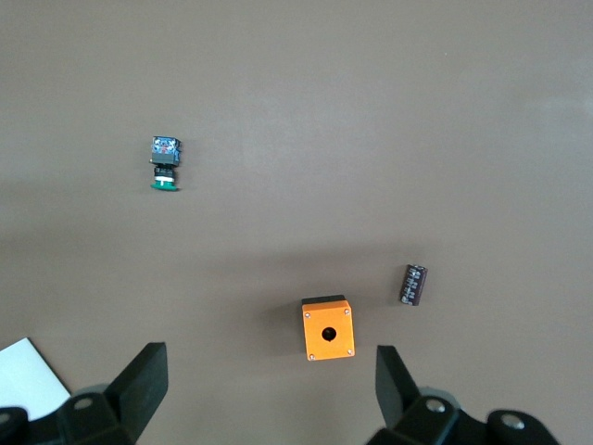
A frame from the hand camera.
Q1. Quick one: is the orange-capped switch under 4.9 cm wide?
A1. No

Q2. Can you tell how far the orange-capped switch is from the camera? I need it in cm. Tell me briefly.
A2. From where the picture was taken, the orange-capped switch is about 53 cm away.

